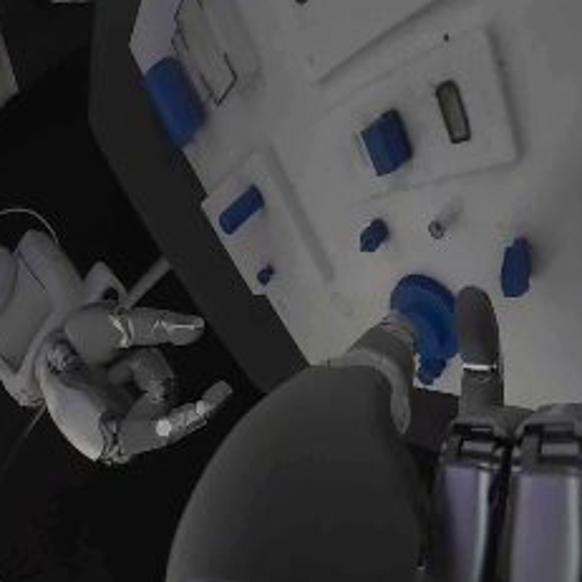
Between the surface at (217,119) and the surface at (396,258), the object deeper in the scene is the surface at (217,119).
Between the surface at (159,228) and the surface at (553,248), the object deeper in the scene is the surface at (159,228).
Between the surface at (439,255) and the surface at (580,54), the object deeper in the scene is the surface at (439,255).
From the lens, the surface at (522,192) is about 5.4 inches away.
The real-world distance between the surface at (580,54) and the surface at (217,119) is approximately 10.9 inches.
